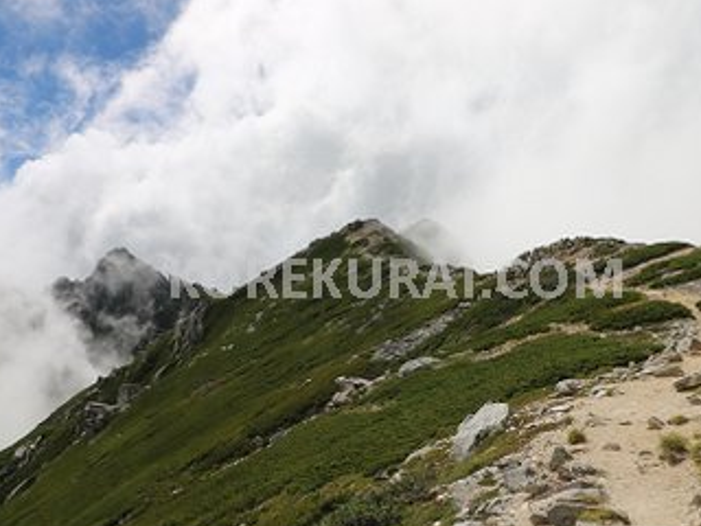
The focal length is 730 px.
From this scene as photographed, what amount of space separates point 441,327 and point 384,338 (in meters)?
10.2

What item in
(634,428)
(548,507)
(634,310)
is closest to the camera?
(548,507)

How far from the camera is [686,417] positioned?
22.6 m

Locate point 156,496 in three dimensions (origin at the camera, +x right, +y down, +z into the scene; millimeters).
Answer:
(-15144, 18449, 58311)

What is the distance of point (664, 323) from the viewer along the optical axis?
40.2m

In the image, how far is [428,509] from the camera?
22476 millimetres

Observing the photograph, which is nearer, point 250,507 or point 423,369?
point 250,507

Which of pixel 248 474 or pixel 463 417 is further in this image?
pixel 248 474

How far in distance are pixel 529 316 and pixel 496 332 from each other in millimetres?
3299

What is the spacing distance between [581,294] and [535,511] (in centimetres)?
3918

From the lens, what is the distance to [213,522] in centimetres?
3771

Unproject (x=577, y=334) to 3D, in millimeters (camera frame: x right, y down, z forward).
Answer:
(13263, 4178, 41856)

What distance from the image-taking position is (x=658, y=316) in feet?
134

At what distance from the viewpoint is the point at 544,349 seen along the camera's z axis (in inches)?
1592

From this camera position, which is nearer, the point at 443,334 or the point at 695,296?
the point at 695,296

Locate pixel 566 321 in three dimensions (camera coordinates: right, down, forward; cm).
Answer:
(1429, 386, 4744)

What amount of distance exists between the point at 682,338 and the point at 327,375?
36652mm

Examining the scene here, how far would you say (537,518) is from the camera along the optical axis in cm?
1753

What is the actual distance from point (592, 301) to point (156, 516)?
1295 inches

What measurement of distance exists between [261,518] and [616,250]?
55091 millimetres

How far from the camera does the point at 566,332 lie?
145ft

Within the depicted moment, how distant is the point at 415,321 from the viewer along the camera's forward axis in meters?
75.8

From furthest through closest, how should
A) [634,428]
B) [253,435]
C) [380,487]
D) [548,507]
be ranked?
[253,435], [380,487], [634,428], [548,507]
